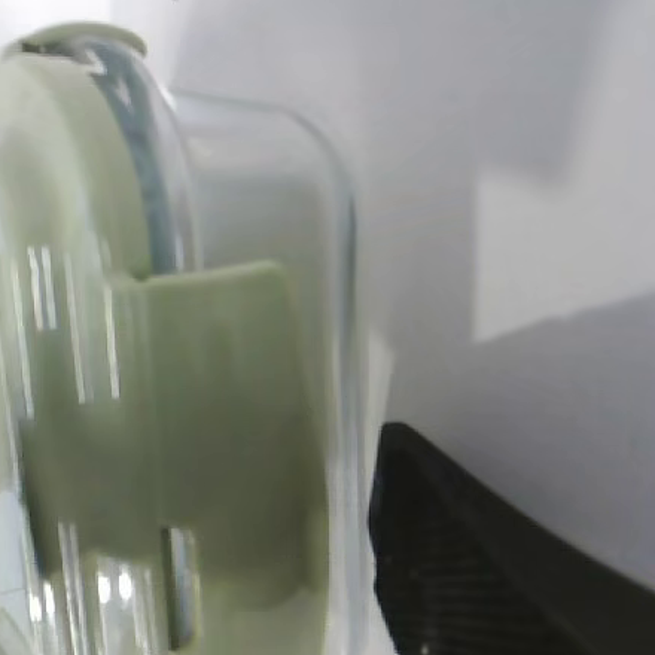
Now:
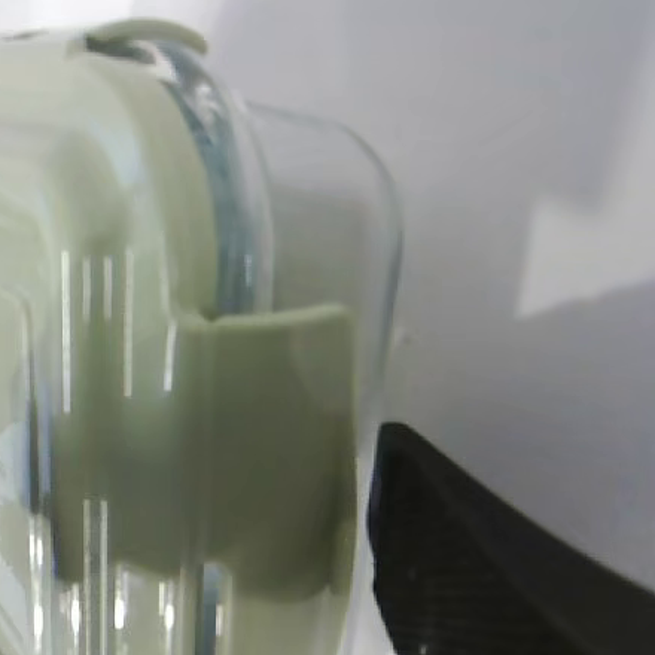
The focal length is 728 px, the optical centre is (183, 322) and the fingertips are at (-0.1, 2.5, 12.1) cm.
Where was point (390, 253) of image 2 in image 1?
[342, 230]
